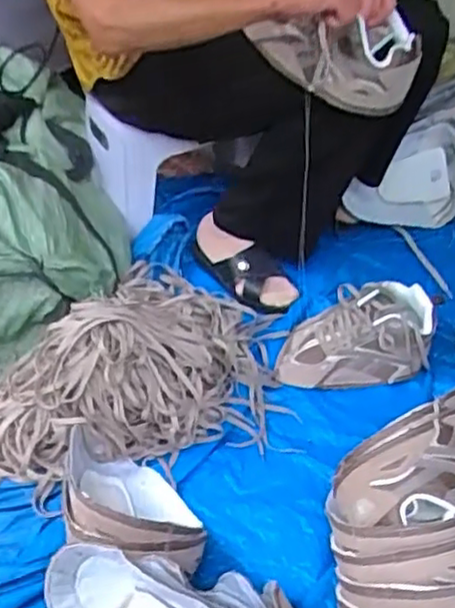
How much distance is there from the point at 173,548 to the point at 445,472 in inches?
12.11

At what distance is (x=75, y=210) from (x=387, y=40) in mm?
514

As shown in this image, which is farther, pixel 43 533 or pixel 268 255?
pixel 268 255

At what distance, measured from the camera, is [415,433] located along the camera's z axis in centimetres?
71.3

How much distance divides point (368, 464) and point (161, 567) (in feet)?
0.80

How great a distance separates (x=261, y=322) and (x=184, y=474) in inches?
11.75

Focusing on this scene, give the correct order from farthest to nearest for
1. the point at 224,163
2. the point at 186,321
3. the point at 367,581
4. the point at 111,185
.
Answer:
the point at 224,163
the point at 111,185
the point at 186,321
the point at 367,581

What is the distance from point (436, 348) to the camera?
1056mm

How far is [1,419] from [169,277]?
1.241ft

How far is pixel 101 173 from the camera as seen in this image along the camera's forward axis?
1.27m

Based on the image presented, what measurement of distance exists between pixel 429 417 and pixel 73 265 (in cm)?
58.1

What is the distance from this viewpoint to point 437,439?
0.71 meters

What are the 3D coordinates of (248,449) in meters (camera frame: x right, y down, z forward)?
(0.029, 0.203, 0.936)

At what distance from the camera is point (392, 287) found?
103.5cm

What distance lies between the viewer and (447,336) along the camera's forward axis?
1.06 meters

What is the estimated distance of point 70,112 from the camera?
52.18 inches

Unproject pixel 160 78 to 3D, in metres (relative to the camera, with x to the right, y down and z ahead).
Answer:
(-0.094, -0.314, 1.029)

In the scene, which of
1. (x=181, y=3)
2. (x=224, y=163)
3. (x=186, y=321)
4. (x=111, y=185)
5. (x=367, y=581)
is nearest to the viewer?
(x=367, y=581)

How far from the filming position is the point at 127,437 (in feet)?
3.00

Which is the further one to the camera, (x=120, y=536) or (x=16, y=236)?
(x=16, y=236)

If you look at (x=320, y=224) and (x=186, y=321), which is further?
(x=320, y=224)

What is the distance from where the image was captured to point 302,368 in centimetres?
101.7

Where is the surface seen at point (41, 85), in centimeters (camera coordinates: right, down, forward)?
(-31.7, -36.6, 124.3)
